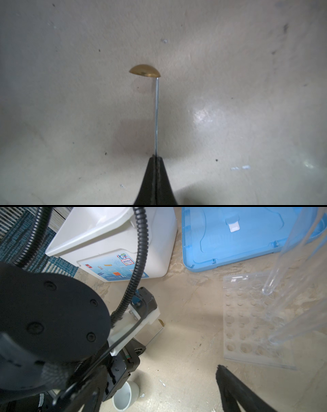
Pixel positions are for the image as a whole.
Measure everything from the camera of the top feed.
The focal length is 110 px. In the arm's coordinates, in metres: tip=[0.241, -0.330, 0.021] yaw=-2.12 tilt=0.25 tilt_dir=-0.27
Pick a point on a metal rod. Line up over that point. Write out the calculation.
Metal rod: at (156, 115)
Spot straight below the gripper: (156, 157)
Gap right in the image ≈ 0.000 m
Gap up in the image ≈ 0.038 m
Image right, in the arm's axes = (cos(yaw), sin(yaw)) = (cos(-2.12), sin(-2.12)) = (-0.522, -0.853)
Image up, in the arm's axes = (-sin(yaw), cos(yaw)) = (0.853, -0.522)
Move = gap right × image right + gap up × image up = 0.000 × (-0.522, -0.853) + 0.038 × (0.853, -0.522) = (0.032, -0.020) m
Target = tip + move = (0.241, -0.330) + (0.032, -0.020) = (0.273, -0.350) m
Distance to move = √(0.032² + (-0.020)²) = 0.038 m
Lined up before the move (within 0.02 m)? 0.038 ≥ 0.02, so no
